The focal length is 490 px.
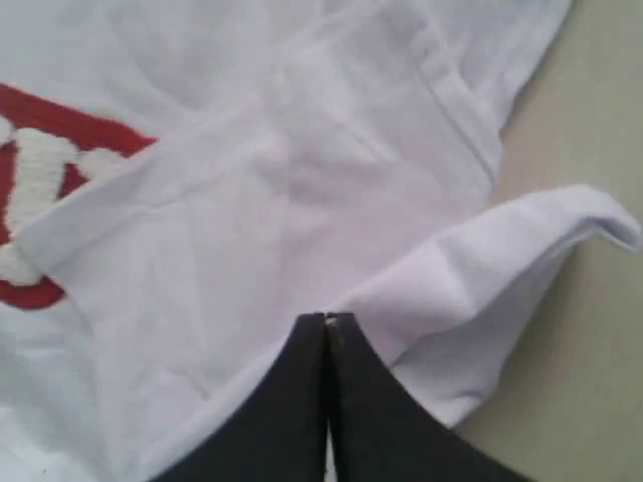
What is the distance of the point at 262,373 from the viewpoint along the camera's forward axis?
0.542 feet

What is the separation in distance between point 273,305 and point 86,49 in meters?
0.118

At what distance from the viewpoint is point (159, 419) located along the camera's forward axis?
0.609ft

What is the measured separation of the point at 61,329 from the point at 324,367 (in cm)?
15.3

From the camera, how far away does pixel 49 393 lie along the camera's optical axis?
8.39 inches

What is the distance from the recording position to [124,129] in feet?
0.613

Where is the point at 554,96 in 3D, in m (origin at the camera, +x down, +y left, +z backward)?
(-0.035, -0.068, -0.145)

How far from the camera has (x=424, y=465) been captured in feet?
0.198

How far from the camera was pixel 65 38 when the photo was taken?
7.34 inches

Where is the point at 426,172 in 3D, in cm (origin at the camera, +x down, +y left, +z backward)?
(-1.4, -3.3, -15.4)

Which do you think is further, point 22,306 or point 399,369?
point 22,306

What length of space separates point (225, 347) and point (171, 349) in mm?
24

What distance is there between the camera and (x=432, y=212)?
0.155 metres

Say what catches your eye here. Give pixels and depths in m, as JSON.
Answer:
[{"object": "red logo", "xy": [30, 201], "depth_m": 0.191}]

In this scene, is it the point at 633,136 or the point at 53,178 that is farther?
the point at 53,178

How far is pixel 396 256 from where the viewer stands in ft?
0.511

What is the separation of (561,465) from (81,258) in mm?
180
